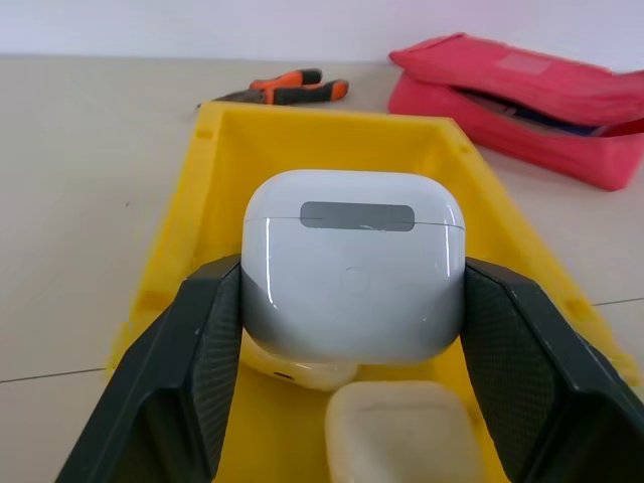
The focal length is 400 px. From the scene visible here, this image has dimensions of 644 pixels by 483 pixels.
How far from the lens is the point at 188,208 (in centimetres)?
14.8

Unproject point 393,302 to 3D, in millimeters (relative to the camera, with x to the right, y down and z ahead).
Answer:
(15, 12, 84)

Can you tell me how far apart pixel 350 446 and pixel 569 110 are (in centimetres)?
36.5

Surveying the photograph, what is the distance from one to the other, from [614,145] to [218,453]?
41.3 centimetres

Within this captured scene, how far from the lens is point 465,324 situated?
9.0 cm

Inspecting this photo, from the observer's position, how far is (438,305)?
8.5cm

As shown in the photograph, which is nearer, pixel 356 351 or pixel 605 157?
pixel 356 351

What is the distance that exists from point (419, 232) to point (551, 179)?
0.346 metres

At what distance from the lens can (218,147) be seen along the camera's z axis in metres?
0.184

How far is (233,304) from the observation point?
0.277 feet

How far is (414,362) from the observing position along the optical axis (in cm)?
8.6

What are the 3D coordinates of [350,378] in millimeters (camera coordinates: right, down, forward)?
(12, 55, 161)

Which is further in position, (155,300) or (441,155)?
(441,155)

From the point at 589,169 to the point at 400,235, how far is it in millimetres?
363

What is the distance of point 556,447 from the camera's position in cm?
6.0

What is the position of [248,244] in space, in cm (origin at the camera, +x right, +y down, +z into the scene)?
(-1.7, 0.0, 8.9)

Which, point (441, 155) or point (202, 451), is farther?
point (441, 155)

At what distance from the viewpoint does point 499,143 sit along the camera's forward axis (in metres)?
0.402

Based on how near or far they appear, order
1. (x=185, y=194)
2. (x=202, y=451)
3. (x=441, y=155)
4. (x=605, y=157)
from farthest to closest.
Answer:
(x=605, y=157) > (x=441, y=155) > (x=185, y=194) > (x=202, y=451)

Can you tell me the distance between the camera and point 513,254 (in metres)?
0.150

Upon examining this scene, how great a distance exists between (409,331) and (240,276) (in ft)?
0.130

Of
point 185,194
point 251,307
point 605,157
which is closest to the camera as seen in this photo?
point 251,307
